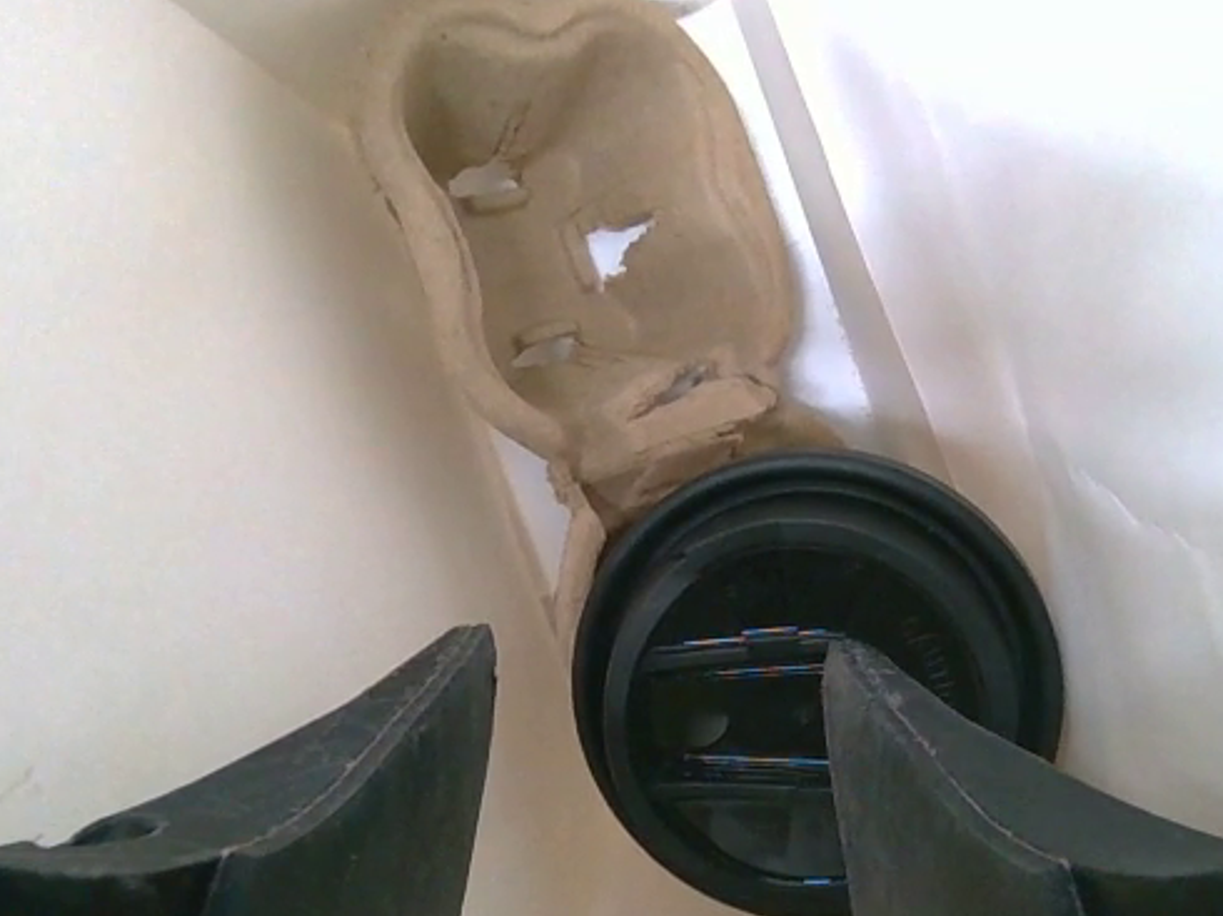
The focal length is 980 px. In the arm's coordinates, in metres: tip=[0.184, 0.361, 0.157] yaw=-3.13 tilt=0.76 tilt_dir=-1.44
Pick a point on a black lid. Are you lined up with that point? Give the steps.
Black lid: pixel (705, 727)
Spot straight below the gripper: (681, 613)
Error right in the image ≈ 0.005 m
Error up in the image ≈ -0.022 m
Image right, in the arm's axes = (cos(yaw), sin(yaw)) = (cos(-3.13), sin(-3.13)) = (-1.000, -0.012)
Image up, in the arm's axes = (-sin(yaw), cos(yaw)) = (0.012, -1.000)
Move = error right * image right + error up * image up = 0.005 * (-1.000, -0.012) + (-0.022) * (0.012, -1.000) = (-0.005, 0.022) m
Goal = tip + move = (0.184, 0.361) + (-0.005, 0.022) = (0.179, 0.383) m
Distance to move = sqrt((-0.005)^2 + 0.022^2) = 0.023 m
Lined up (within 0.02 m)? 0.023 >= 0.02, so no
